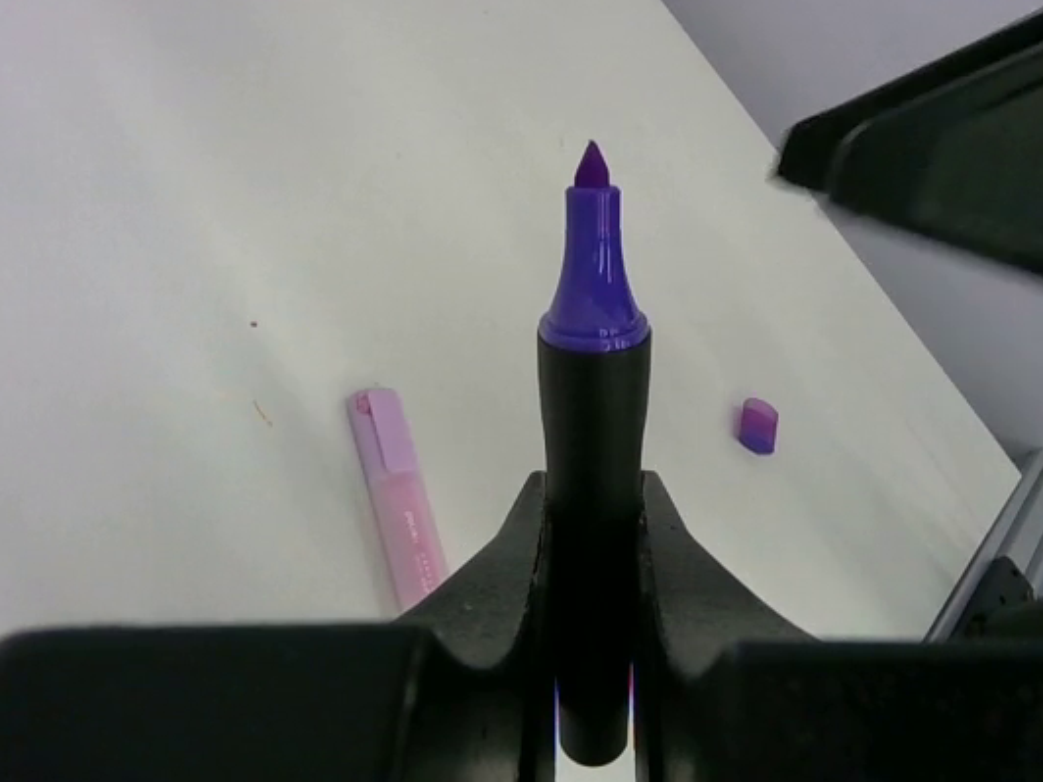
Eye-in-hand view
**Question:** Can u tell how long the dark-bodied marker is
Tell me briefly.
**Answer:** At its longest, the dark-bodied marker measures roughly 0.101 meters.

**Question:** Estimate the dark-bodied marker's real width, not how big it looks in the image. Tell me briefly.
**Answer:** The real width of the dark-bodied marker is roughly 0.014 meters.

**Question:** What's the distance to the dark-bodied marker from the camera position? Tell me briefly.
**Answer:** The dark-bodied marker sits 0.106 meters from the camera.

